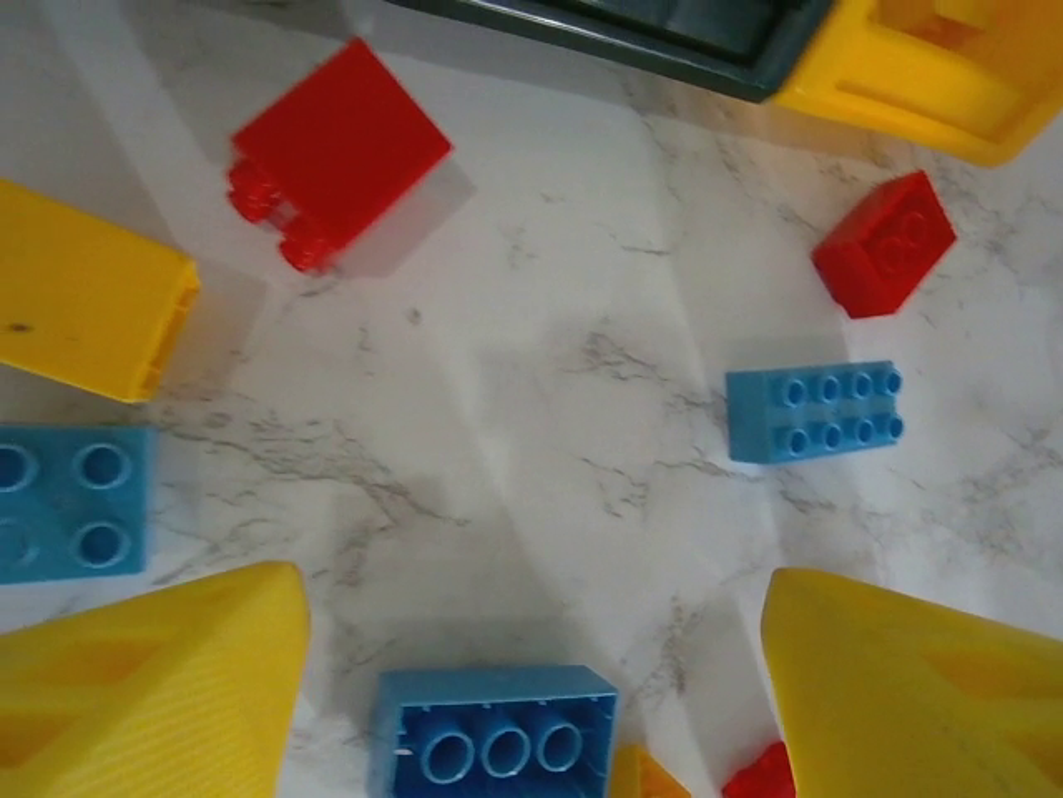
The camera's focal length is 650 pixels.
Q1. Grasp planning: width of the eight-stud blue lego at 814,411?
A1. 0.030 meters

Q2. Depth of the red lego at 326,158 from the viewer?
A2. 0.142 meters

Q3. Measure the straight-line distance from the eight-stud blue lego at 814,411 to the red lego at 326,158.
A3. 0.169 meters

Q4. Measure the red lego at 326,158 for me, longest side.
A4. 0.047 meters

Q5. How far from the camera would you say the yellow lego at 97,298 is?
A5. 0.123 meters

